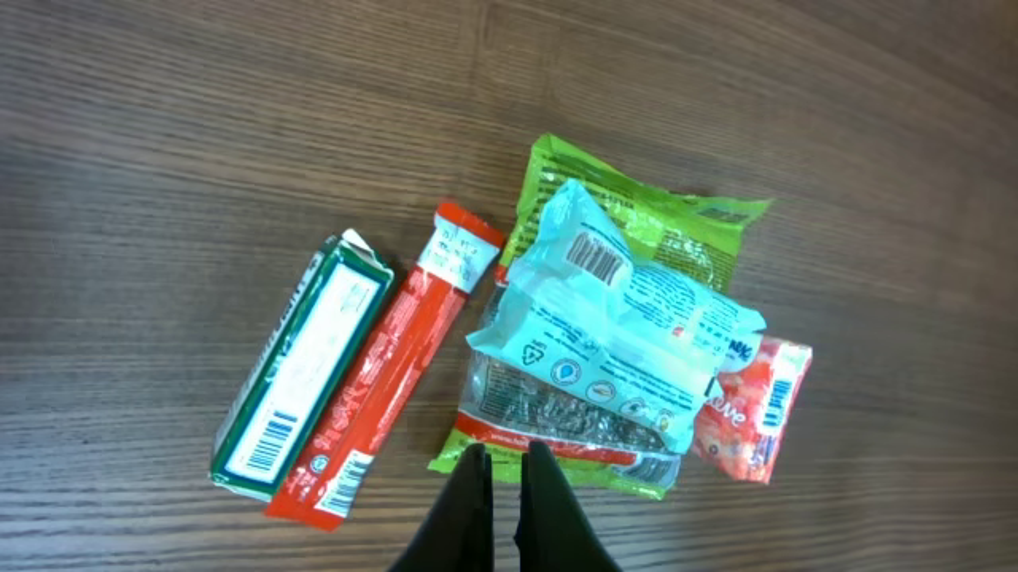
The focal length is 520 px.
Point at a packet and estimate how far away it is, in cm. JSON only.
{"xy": [743, 418], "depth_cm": 25.7}
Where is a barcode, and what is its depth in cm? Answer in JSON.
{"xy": [592, 255], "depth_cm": 21.2}
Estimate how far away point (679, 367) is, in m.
0.237
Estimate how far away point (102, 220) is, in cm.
18.6
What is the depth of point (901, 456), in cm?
38.8
